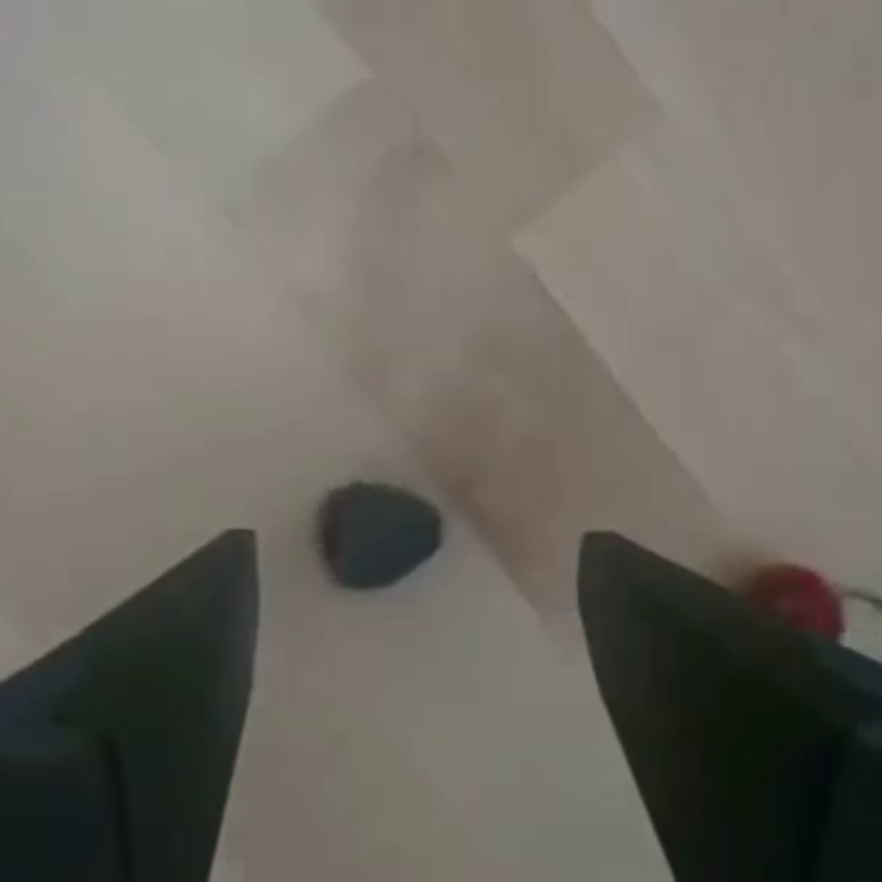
The along-axis distance from the fingertips to the red cherry works out to 57mm.
Pointing the fingers straight at the red cherry calls for a shift of 84mm right and 37mm down.
